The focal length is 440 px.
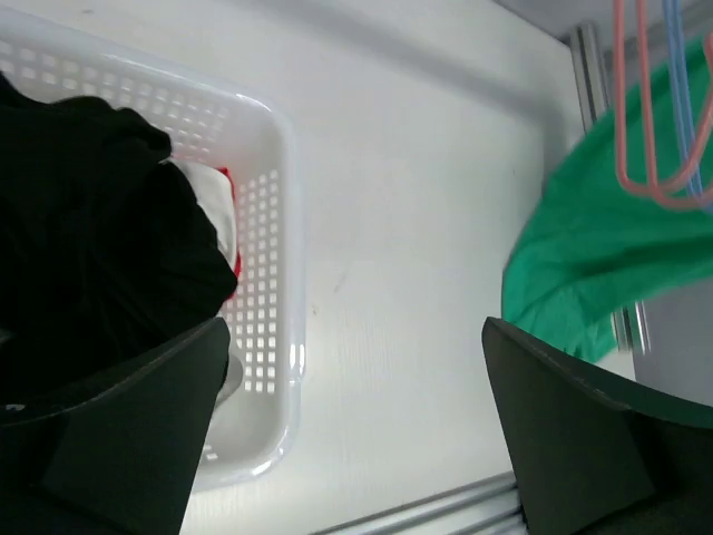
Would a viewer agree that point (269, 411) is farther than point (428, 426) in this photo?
No

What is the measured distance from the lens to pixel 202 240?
282mm

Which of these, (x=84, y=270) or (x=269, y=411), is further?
(x=269, y=411)

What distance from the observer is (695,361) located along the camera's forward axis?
0.739 metres

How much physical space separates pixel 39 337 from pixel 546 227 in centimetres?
60.7

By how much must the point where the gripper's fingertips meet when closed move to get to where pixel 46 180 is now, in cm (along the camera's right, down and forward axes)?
(-15.0, -6.3, 6.1)

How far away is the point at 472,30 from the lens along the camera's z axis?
0.653 m

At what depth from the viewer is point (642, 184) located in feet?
1.845

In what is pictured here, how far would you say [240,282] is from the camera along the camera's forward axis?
340 mm

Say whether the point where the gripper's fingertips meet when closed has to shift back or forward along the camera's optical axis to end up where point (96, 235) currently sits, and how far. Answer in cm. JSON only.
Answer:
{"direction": "forward", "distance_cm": 7.1}

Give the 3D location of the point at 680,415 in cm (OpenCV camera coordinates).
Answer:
(5.0, 2.2, 6.7)

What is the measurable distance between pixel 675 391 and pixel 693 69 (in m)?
0.532

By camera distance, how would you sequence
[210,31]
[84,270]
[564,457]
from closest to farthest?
[564,457], [84,270], [210,31]

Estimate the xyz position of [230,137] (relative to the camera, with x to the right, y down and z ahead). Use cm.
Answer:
(-9.8, -10.4, 33.2)

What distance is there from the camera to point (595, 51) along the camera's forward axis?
0.798 meters

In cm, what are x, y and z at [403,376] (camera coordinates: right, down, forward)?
(4.9, 11.1, 47.9)

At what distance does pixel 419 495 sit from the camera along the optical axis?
465mm

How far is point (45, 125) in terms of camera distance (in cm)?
22.1

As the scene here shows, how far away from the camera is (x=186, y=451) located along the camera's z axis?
114 mm

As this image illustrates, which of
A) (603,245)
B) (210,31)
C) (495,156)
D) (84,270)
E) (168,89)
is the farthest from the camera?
(495,156)

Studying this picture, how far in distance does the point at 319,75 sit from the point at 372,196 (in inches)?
5.71

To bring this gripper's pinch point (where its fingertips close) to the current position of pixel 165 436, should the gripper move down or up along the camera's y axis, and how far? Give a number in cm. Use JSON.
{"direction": "down", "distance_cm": 2.1}

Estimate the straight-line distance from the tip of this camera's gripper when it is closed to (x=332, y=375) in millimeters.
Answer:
294

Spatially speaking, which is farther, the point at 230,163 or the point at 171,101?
the point at 230,163

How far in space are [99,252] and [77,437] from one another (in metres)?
0.180

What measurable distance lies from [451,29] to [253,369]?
1.849 feet

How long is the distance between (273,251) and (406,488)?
0.300 meters
